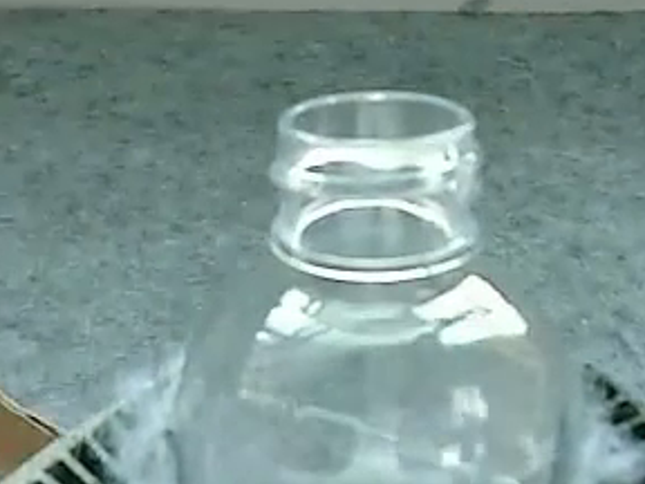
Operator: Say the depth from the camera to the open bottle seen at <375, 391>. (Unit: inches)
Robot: 4.3 in
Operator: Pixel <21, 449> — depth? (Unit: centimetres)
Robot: 21.2 cm
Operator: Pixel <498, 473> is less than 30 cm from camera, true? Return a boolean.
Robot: true
